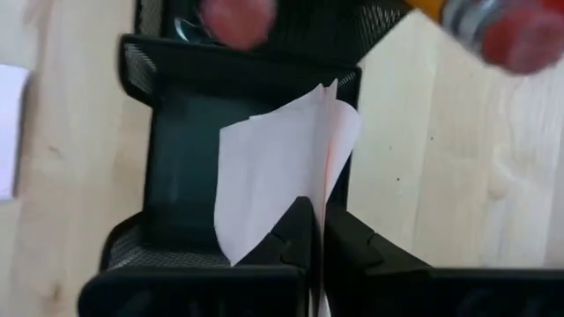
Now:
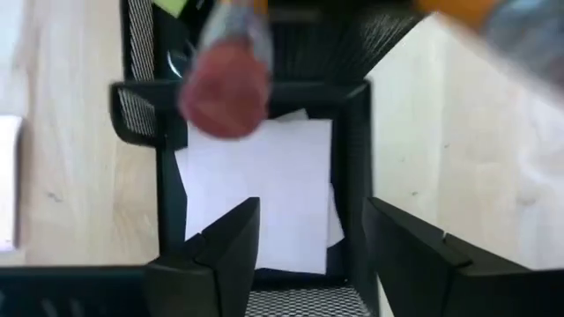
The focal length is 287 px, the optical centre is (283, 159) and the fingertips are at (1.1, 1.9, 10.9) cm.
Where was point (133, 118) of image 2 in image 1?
[136, 73]
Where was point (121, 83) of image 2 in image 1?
[130, 35]
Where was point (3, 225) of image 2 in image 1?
[3, 174]
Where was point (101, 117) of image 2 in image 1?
[107, 79]
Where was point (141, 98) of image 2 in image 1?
[145, 57]
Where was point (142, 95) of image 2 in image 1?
[146, 54]
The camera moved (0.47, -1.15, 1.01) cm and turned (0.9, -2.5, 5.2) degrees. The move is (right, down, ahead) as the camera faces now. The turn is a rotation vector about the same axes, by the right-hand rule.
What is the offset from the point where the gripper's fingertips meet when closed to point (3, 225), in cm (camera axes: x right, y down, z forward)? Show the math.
Same point in image 1: (3, 174)
Lens distortion: small
Corrected for the turn = (3, 174) rotated by (-0.9, 2.5, -5.2) degrees = (29, 202)
Parallax in x = 29 − 3 = 26 px
Pixels from centre = 29 − 283 = -254 px
Depth = (focal length × move right − pixels from centre × move ahead) / parallax = (287 × 0.47 − (-254) × 1.01) / 26 = (134.89 − (-256.54)) / 26 = 391.43 / 26 = 15.1 cm
Right of the camera ≈ -14.9 cm
Down from the camera ≈ 3.5 cm
Offset = (right, down, depth) − fingertips = (-14.9, 3.5, 15.1) − (1.1, 1.9, 10.9) = (-16.0, 1.6, 4.2) cm
Between the fingers? no
